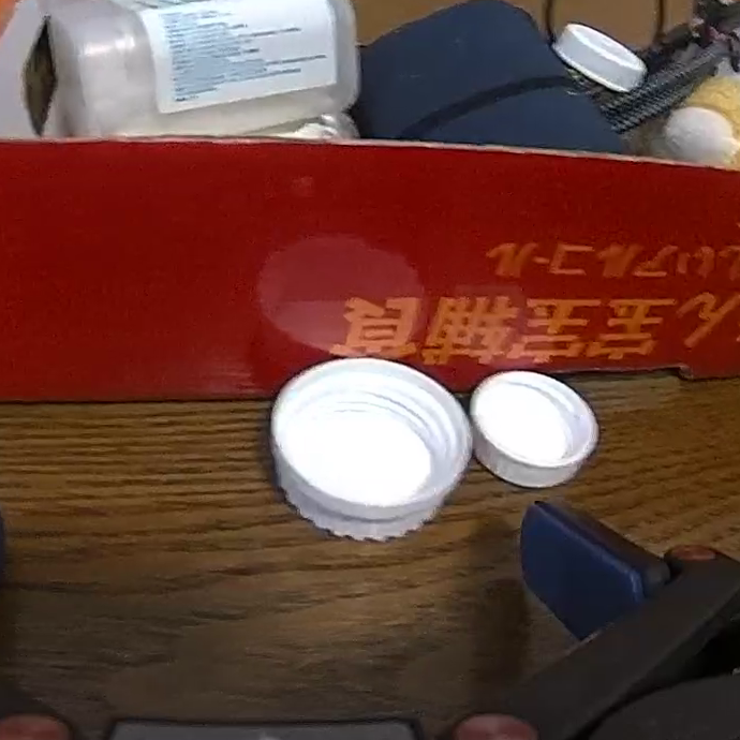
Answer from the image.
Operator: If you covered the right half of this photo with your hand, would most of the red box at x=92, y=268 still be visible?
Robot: yes
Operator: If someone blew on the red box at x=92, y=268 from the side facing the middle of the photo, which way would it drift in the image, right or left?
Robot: left
